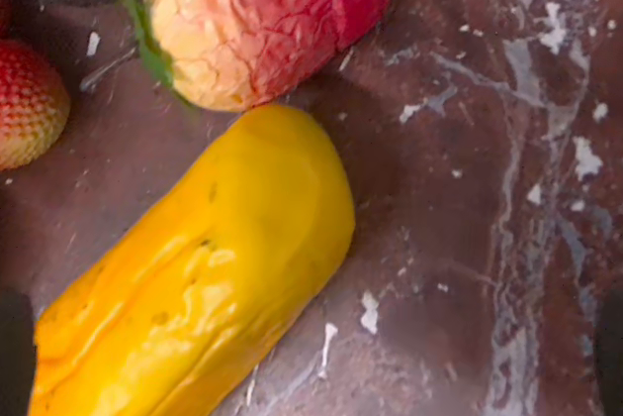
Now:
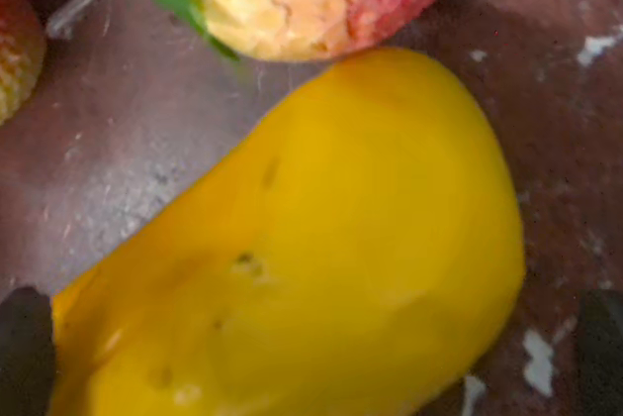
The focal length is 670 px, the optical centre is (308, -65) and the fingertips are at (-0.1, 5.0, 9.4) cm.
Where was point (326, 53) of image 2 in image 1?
[241, 104]
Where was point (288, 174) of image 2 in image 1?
[223, 191]
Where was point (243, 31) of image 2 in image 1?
[193, 86]
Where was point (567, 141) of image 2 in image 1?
[392, 169]
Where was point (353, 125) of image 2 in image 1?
[260, 155]
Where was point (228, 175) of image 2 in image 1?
[184, 193]
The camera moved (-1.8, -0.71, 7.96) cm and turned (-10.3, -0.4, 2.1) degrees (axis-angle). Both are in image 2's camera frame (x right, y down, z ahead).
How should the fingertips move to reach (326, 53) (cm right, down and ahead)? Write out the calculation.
In image 1: (241, 104)
Lens distortion: small
With the camera's turn undone = (241, 104) rotated by (10.3, 0.4, -2.1) degrees = (251, -18)
Parallax in x = 251 − 326 = -75 px
Pixels from centre = 251 − 308 = -57 px
Depth = (focal length × move right − pixels from centre × move ahead) ÷ parallax = (670 × (-1.8) − (-57) × 7.96) ÷ (-75) = (-1206 − (-453.72)) ÷ (-75) = -752.28 ÷ (-75) = 10.0 cm
Right of the camera = (x − centre x) × depth ÷ focal length = (326 − 308) × 10.0 ÷ 670 = 0.3 cm
Down from the camera = (y − centre y) × depth ÷ focal length = (53 − (-65)) × 10.0 ÷ 670 = 1.8 cm
Offset = (right, down, depth) − fingertips = (0.3, 1.8, 10.0) − (-0.1, 5.0, 9.4) = (0.4, -3.2, 0.6) cm
If I closed now, would that point be between the fingertips? no
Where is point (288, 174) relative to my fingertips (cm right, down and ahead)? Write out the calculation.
In image 1: (223, 191)
Lens distortion: small, but non-square pixels can throw off triangulation
Depth by eye ≈ 9.5 cm
Right of the camera ≈ -0.3 cm
Down from the camera ≈ 3.2 cm
Offset = (right, down, depth) − fingertips = (-0.3, 3.2, 9.5) − (-0.1, 5.0, 9.4) = (-0.2, -1.8, 0.1) cm
If I closed now, would that point be between the fingertips? maybe
